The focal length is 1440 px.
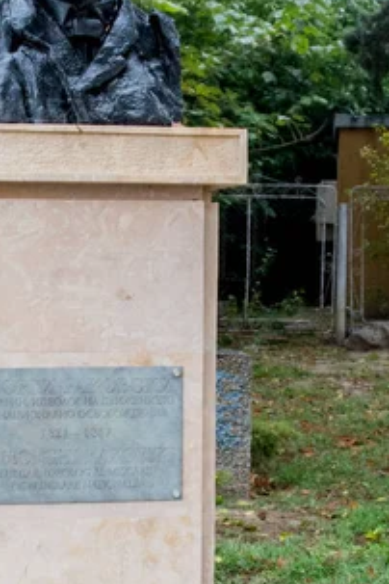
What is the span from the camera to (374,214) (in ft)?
67.4

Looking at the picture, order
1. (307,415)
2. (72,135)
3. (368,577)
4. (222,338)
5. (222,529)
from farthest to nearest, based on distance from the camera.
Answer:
1. (222,338)
2. (307,415)
3. (222,529)
4. (368,577)
5. (72,135)

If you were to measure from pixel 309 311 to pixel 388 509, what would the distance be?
14203mm

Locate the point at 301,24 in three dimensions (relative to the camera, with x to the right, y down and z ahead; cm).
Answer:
(184, -462, 2503)

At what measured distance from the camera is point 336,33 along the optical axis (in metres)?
29.4

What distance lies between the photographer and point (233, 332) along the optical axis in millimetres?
19723

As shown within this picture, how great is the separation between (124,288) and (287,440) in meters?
7.25

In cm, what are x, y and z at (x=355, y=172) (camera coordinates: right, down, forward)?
(249, -185, 2246)

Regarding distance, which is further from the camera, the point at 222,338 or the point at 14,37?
the point at 222,338

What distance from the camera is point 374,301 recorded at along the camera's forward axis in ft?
70.4

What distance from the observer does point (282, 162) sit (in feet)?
90.9

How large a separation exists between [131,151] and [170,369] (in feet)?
2.00

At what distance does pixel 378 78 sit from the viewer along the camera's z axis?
2598 cm

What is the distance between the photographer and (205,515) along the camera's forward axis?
13.4 ft

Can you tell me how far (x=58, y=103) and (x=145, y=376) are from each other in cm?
88

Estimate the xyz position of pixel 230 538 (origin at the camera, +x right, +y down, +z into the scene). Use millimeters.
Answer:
(196, 1354, 7883)

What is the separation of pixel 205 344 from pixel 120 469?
42cm

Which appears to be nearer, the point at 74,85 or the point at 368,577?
the point at 74,85

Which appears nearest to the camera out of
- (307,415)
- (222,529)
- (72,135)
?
(72,135)

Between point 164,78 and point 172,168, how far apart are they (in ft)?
2.09

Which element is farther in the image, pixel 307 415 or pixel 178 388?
pixel 307 415

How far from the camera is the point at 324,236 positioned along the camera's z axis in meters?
22.0

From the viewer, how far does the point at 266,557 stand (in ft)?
23.6
